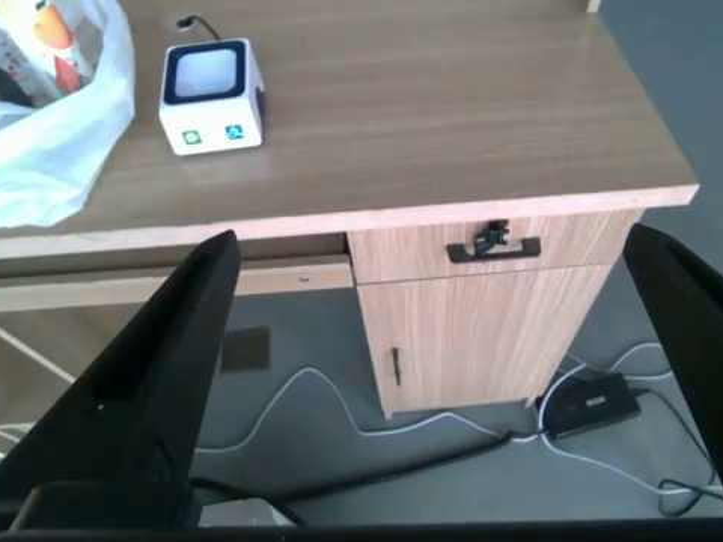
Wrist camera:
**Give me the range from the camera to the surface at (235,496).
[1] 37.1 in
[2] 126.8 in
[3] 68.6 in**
[1]

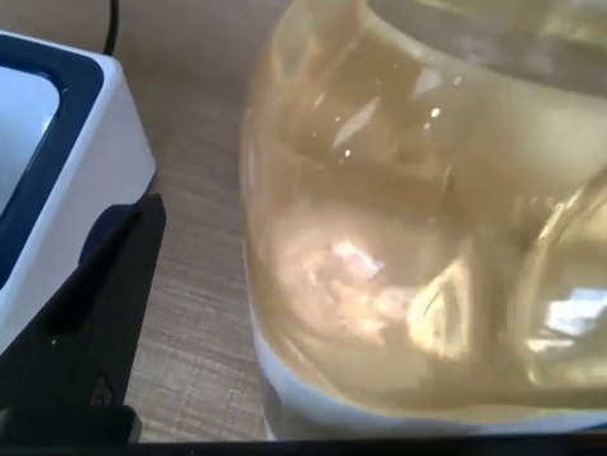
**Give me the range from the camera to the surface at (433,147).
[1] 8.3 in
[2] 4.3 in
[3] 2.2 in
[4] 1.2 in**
[1]

